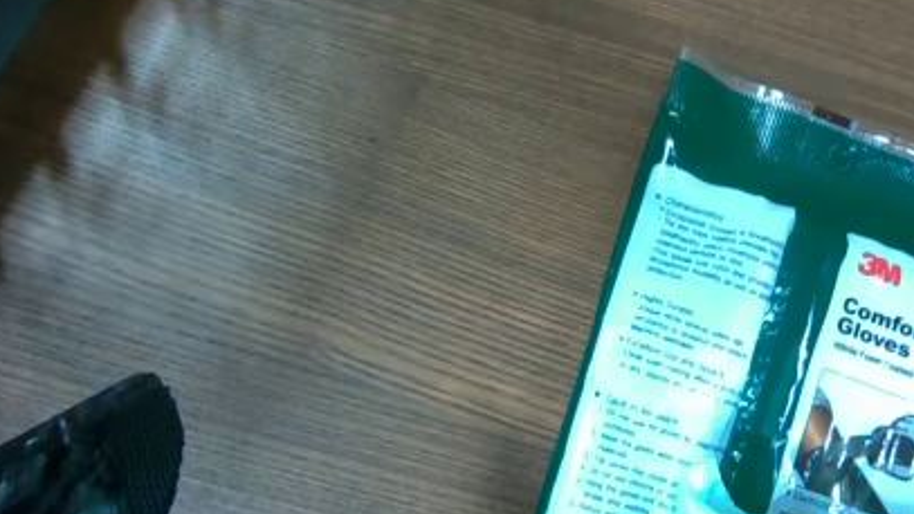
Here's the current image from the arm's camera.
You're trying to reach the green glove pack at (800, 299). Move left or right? Right
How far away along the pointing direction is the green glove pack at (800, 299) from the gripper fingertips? 4.9in
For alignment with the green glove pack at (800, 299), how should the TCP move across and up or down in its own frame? Right: 3.1in, then down: 3.0in
